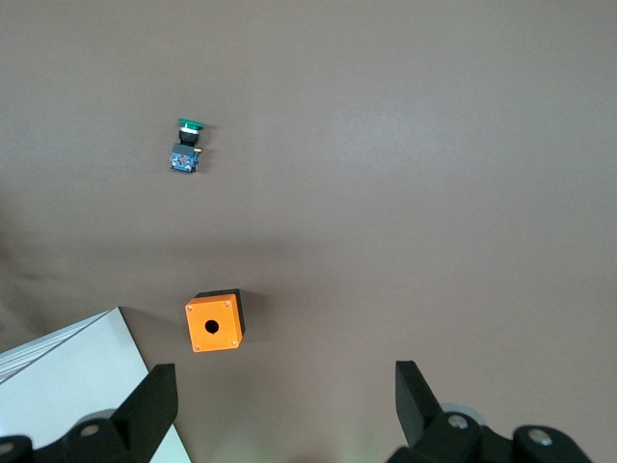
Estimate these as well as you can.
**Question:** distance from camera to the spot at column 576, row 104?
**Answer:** 57.4 centimeters.

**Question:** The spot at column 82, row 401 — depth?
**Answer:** 48.0 centimeters.

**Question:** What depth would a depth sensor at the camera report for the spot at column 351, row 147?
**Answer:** 59.0 centimeters.

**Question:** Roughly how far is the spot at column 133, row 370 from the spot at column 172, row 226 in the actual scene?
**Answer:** 24.6 centimeters.

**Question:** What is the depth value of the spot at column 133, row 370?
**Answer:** 60.8 centimeters.

